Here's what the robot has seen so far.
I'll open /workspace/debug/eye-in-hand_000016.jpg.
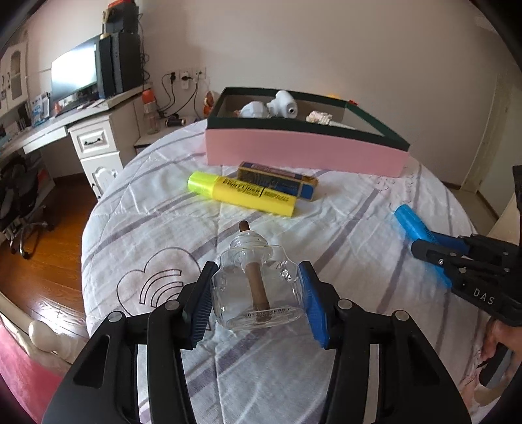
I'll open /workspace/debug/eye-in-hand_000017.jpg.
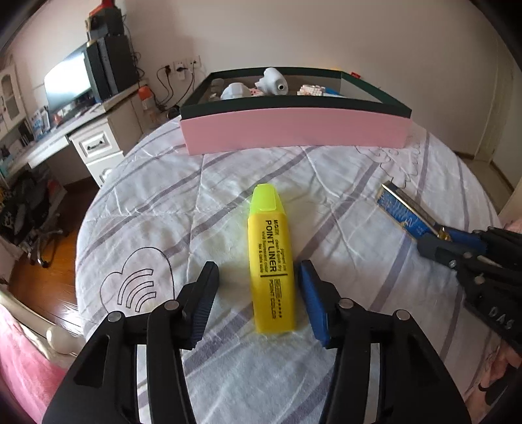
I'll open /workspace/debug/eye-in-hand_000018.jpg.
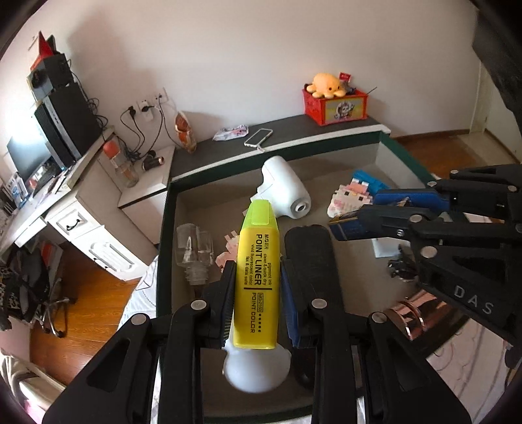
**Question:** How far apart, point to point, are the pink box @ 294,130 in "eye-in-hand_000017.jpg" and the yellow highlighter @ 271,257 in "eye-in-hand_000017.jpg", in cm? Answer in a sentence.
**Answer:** The real-world distance between the pink box @ 294,130 in "eye-in-hand_000017.jpg" and the yellow highlighter @ 271,257 in "eye-in-hand_000017.jpg" is approximately 14.9 cm.

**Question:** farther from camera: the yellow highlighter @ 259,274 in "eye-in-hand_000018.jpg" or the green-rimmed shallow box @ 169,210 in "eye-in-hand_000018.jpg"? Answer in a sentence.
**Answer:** Of the yellow highlighter @ 259,274 in "eye-in-hand_000018.jpg" and the green-rimmed shallow box @ 169,210 in "eye-in-hand_000018.jpg", the camera is farther from the green-rimmed shallow box.

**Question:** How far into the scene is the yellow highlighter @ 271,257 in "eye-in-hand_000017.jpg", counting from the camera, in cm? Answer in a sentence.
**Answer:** Measured from the camera, the yellow highlighter @ 271,257 in "eye-in-hand_000017.jpg" is 10.2 cm away.

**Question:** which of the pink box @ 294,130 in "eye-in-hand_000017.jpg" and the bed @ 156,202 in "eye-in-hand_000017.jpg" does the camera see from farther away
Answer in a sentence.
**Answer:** As for the pink box @ 294,130 in "eye-in-hand_000017.jpg" and the bed @ 156,202 in "eye-in-hand_000017.jpg", the farther away is the pink box.

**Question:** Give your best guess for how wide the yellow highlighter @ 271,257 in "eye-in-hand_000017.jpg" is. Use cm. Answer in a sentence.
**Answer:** Side to side, the width of the yellow highlighter @ 271,257 in "eye-in-hand_000017.jpg" is about 2.3 cm.

